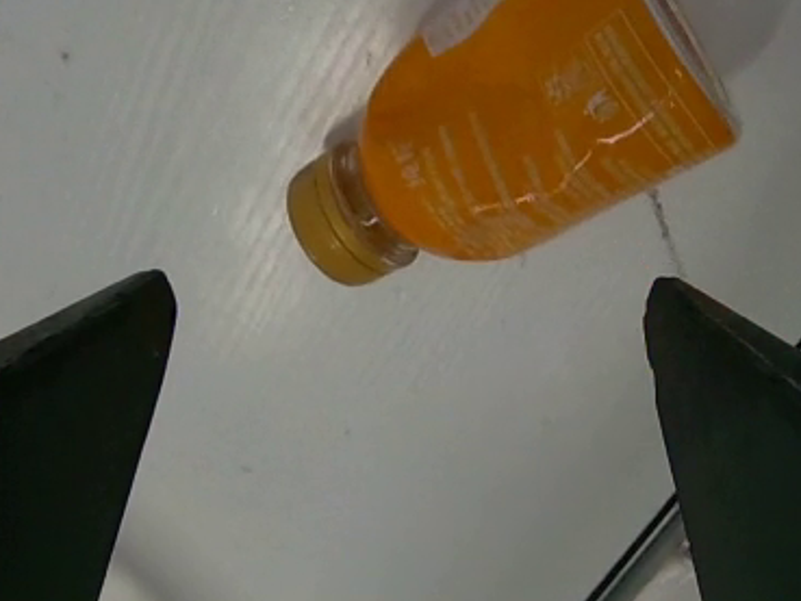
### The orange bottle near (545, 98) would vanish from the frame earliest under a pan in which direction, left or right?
Left

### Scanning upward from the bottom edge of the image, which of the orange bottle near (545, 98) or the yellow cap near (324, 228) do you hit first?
The yellow cap

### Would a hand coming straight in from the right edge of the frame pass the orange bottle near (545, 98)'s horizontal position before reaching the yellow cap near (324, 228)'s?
Yes

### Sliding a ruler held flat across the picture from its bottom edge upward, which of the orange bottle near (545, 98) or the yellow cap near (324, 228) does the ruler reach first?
The yellow cap

